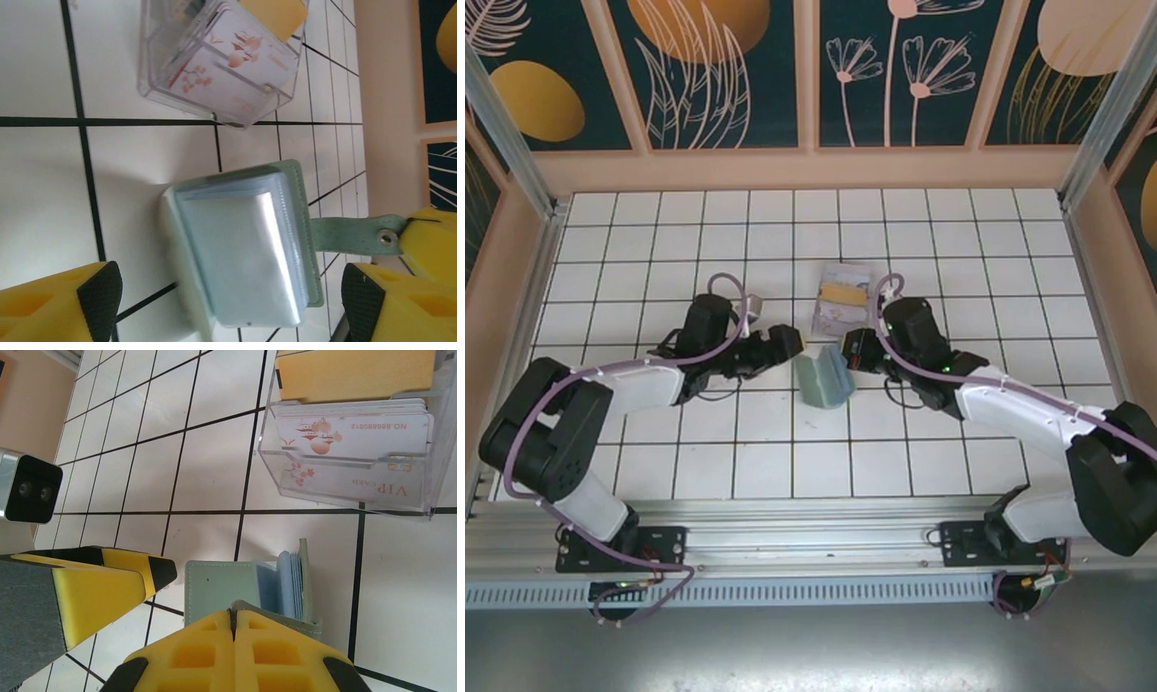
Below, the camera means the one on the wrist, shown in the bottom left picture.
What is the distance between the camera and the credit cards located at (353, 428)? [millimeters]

156 mm

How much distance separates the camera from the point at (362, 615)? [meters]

0.176 m

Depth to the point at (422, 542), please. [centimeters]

16.5 cm

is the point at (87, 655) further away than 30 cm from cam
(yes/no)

yes

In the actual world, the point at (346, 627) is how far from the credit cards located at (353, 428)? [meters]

0.122 m

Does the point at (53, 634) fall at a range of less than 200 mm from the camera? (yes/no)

yes

